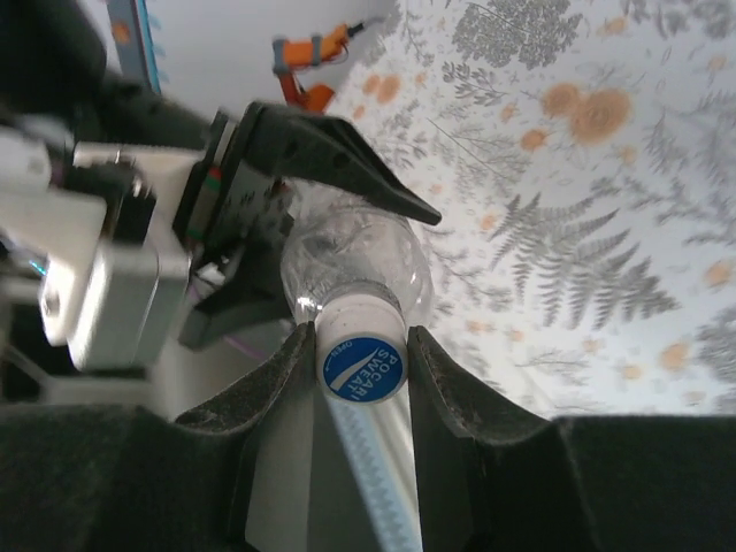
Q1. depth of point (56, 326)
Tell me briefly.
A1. The depth of point (56, 326) is 133 millimetres.

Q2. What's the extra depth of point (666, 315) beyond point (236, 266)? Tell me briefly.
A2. Seen from the camera, point (666, 315) lies further off than point (236, 266) by about 73 millimetres.

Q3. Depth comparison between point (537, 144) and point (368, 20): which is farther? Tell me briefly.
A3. As for point (537, 144) and point (368, 20), the farther away is point (368, 20).

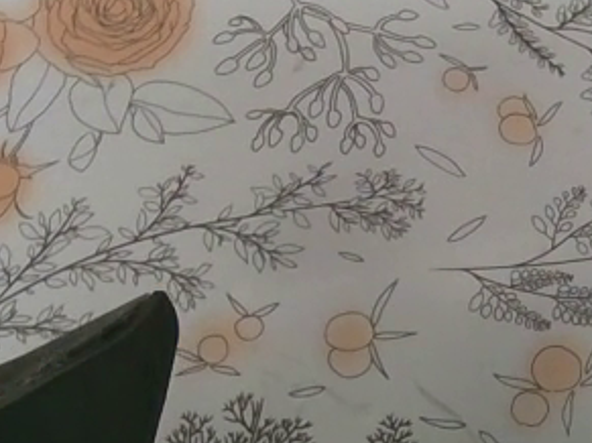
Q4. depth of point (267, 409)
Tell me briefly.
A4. The depth of point (267, 409) is 179 millimetres.

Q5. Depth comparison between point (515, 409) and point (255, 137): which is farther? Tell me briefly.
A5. As for point (515, 409) and point (255, 137), the farther away is point (255, 137).

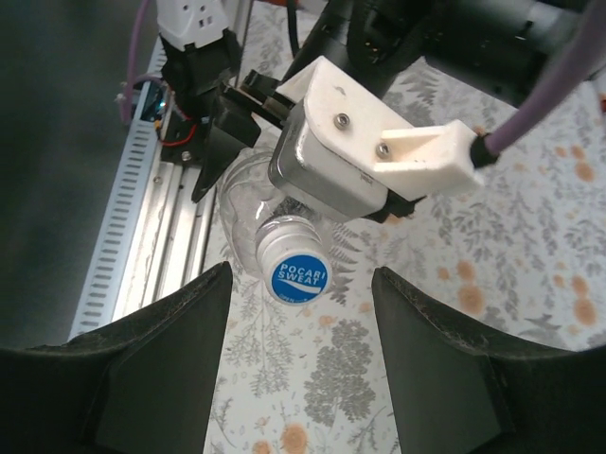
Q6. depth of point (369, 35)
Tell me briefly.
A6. The depth of point (369, 35) is 189 millimetres.

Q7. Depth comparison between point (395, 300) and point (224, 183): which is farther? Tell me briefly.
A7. As for point (395, 300) and point (224, 183), the farther away is point (224, 183).

